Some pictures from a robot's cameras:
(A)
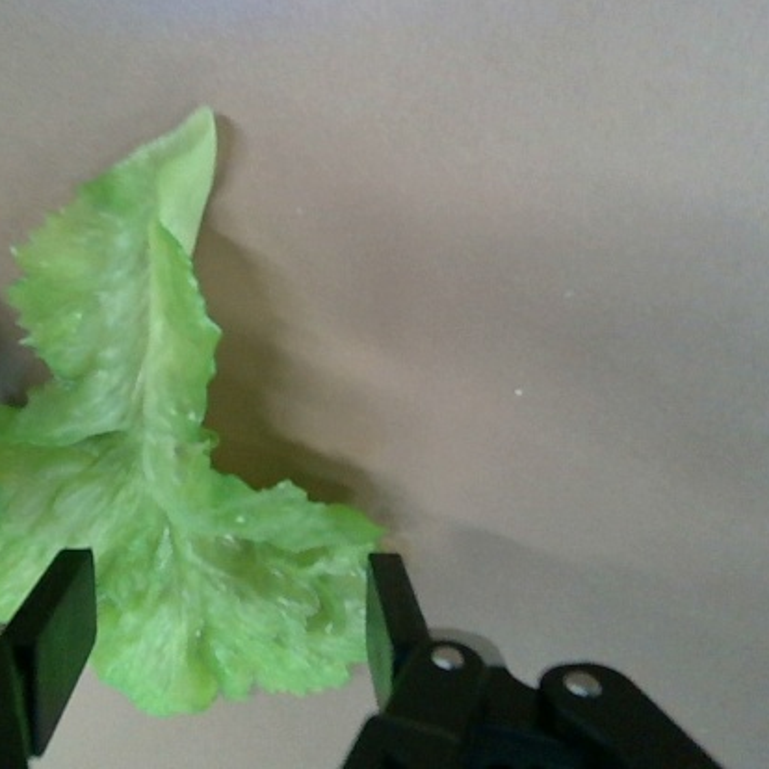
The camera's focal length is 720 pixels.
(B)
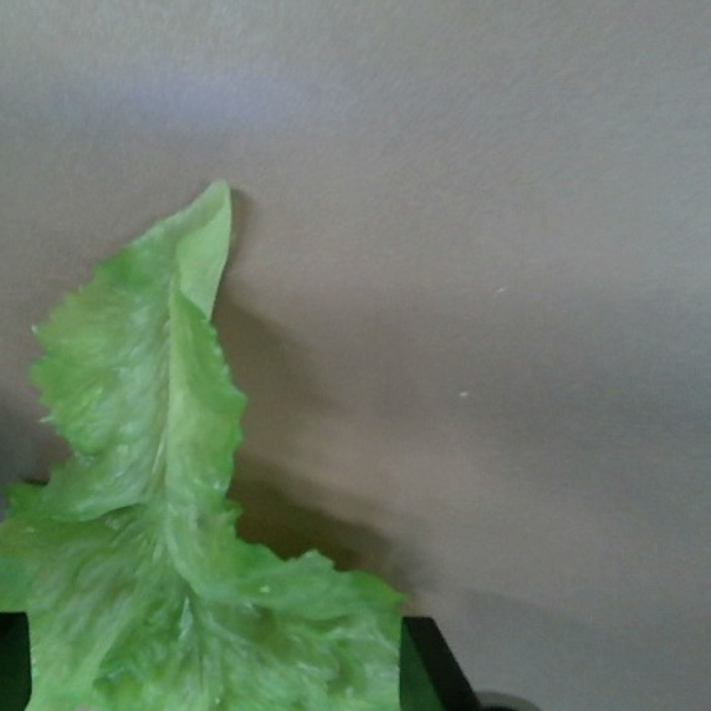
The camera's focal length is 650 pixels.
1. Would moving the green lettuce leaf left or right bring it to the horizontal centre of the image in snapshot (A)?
right
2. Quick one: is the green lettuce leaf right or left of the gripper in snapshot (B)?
left
